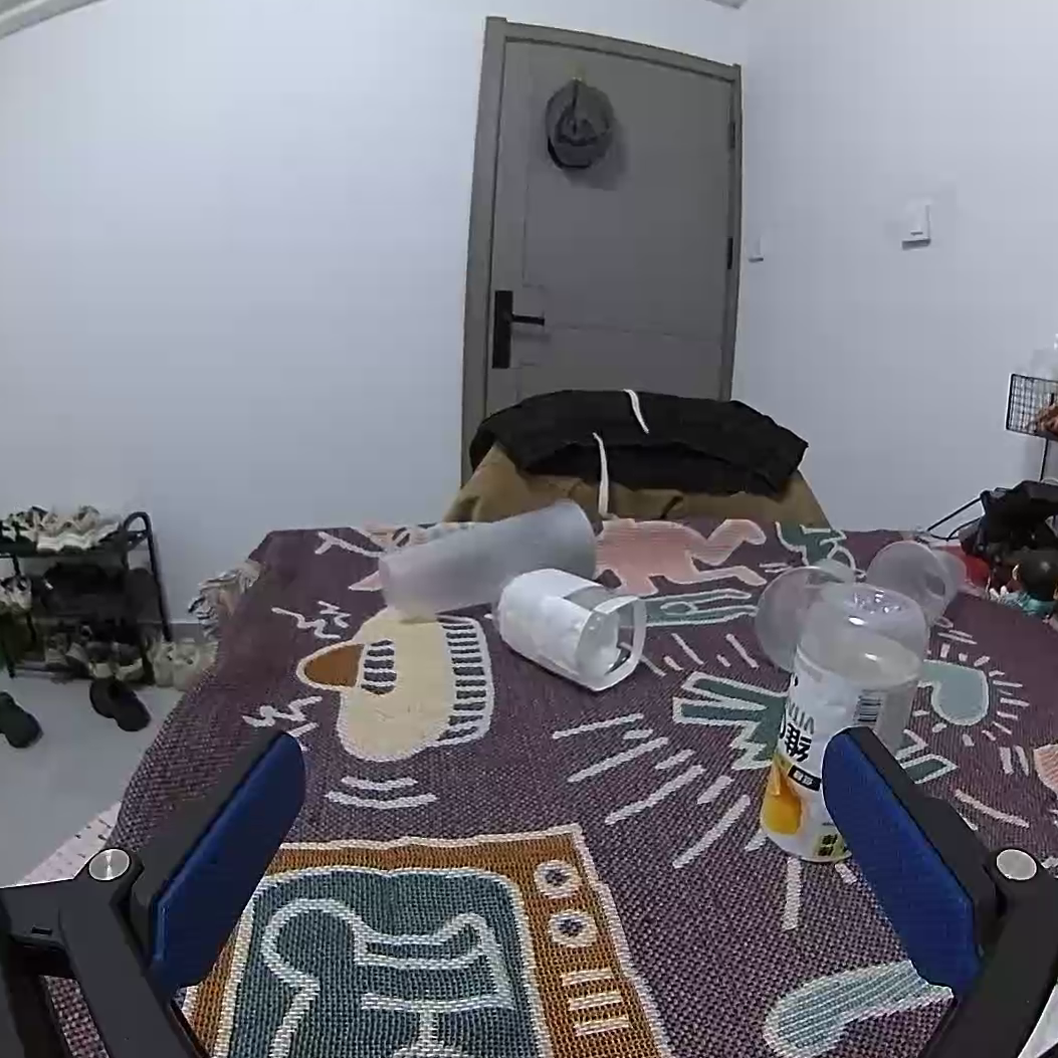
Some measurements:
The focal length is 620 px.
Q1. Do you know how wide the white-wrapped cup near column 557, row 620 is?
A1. 6.8 centimetres

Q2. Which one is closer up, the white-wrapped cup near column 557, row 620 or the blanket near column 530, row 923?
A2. the blanket

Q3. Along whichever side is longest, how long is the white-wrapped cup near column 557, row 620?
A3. 11.2 centimetres

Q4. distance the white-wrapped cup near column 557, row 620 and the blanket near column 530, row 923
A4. 21.7 centimetres

